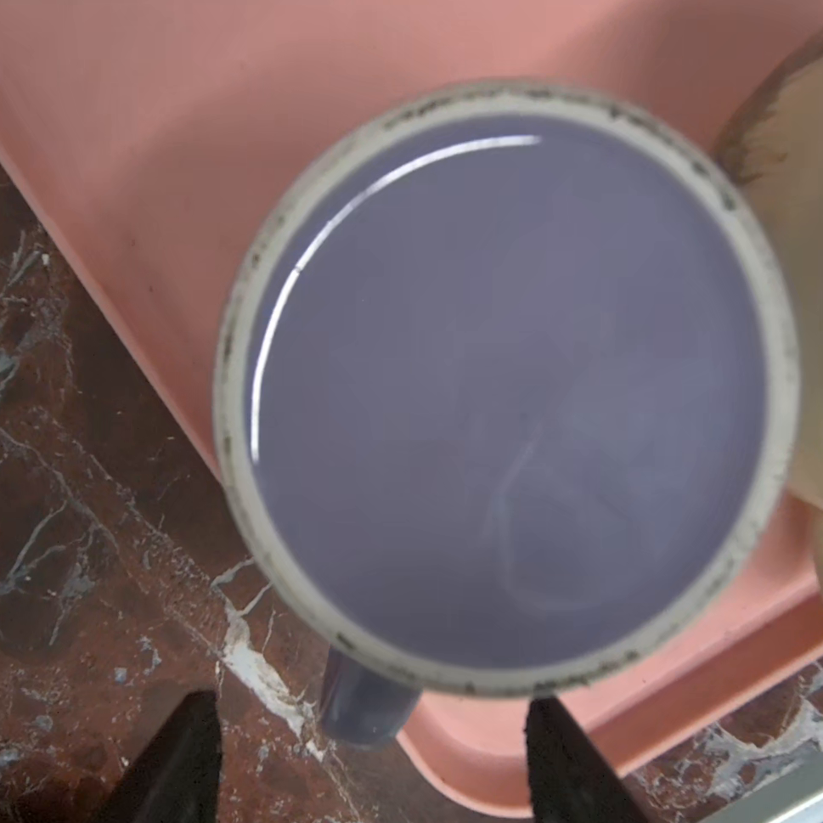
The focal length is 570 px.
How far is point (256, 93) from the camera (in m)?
0.150
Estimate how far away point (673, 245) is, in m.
0.070
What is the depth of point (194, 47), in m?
0.149
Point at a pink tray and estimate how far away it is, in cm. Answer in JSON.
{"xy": [159, 47], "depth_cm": 14.9}
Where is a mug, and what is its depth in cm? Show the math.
Location: (504, 372)
Opposite edges: (387, 113), (622, 666)
Size in pixels = √((622 - 387)² + (666 - 113)²) = 601 px
Real size ≈ 7.3 cm
Depth = focal length · real size / size in pixels = 570 · 7.3 / 601 = 6.9 cm
